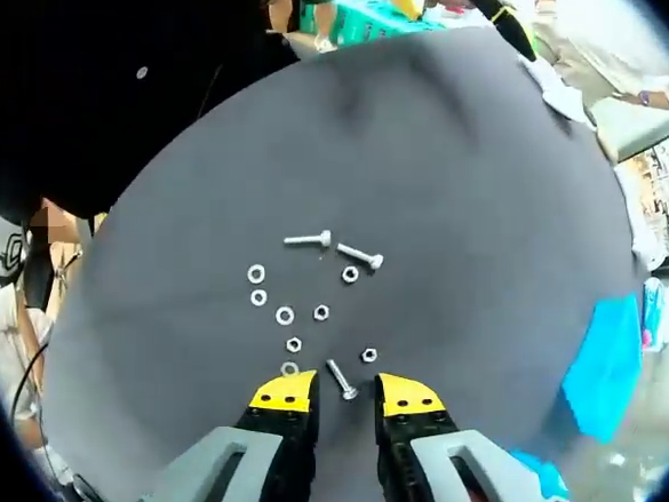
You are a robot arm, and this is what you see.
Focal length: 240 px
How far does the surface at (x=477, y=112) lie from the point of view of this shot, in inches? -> about 6.3 in
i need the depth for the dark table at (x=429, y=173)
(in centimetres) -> about 14.4 cm
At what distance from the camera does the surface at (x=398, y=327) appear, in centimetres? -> about 12.6 cm
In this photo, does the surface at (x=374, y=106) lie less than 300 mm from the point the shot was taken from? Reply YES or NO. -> YES
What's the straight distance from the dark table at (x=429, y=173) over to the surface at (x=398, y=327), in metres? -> about 0.099 m
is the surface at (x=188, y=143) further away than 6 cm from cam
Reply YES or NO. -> YES
